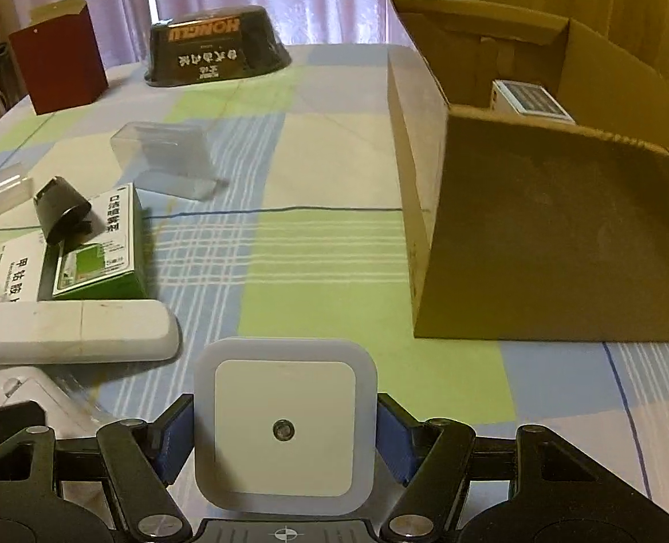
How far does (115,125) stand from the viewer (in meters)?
0.444

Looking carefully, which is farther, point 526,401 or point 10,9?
point 10,9

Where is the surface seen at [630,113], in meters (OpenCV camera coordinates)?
(0.259, -0.139, 0.287)

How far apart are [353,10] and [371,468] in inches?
58.85

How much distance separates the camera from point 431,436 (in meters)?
0.095

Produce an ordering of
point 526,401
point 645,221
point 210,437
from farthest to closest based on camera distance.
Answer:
point 526,401
point 645,221
point 210,437

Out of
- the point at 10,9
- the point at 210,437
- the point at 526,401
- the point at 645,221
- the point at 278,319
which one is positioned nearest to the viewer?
the point at 210,437

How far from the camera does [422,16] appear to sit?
0.382 metres

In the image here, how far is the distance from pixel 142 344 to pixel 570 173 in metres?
0.216

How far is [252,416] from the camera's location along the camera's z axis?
4.83 inches

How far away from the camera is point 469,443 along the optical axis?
0.084 meters

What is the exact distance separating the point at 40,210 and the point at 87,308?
14.0 centimetres

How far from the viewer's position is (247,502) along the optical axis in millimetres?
116

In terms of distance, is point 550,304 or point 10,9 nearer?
point 550,304

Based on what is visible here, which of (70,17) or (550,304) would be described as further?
(70,17)

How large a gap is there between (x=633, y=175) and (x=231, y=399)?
0.583 feet

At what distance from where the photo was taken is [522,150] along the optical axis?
0.147 m

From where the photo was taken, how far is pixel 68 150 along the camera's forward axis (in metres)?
0.410

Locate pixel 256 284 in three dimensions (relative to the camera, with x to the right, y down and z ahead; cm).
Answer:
(-4.8, 0.8, 25.9)

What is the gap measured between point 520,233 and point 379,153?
22.1 centimetres

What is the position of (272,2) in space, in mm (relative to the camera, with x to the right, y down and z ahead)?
(-185, -934, 1261)

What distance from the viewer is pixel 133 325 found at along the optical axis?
208mm

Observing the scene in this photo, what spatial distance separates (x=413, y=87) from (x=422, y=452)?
19.8cm
